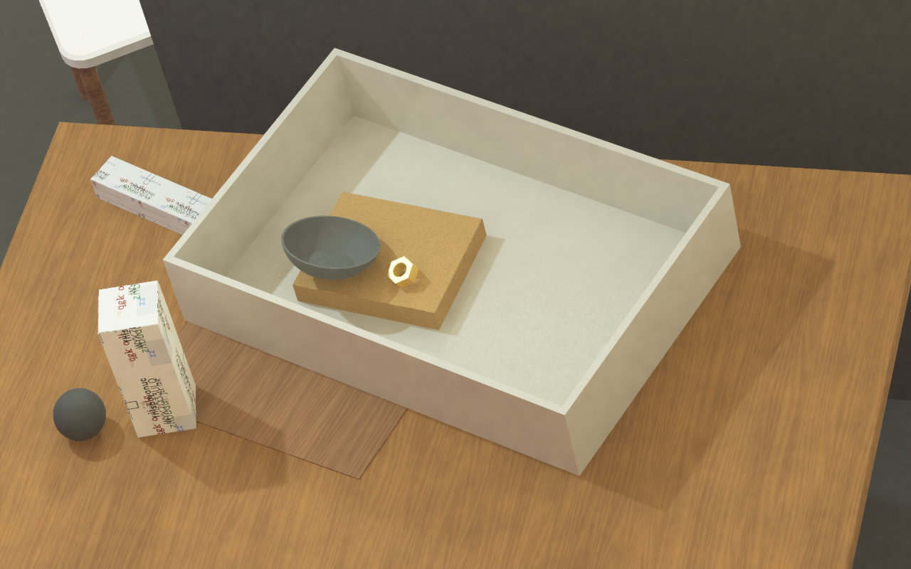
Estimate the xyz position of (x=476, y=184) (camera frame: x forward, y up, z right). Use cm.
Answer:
(480.2, 13.0, 2.7)

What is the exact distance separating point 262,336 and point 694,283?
21.73 inches

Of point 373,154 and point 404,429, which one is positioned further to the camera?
point 373,154

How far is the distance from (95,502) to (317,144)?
0.602 metres

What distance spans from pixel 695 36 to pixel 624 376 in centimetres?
75.9

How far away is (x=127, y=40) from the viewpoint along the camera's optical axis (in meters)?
5.740

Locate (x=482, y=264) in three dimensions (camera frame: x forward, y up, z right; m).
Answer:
(4.711, 0.026, 0.035)

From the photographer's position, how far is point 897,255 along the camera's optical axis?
4.607 metres

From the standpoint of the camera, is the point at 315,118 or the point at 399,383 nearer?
the point at 399,383

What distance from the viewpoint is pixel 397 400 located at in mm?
4582

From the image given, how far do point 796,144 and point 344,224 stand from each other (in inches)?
31.40

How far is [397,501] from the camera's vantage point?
4.492 meters

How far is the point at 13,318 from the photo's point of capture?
4.796m

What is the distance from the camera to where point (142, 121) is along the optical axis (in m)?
6.270

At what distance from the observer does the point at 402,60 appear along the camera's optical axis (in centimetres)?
526.4

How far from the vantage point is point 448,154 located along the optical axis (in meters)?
4.846
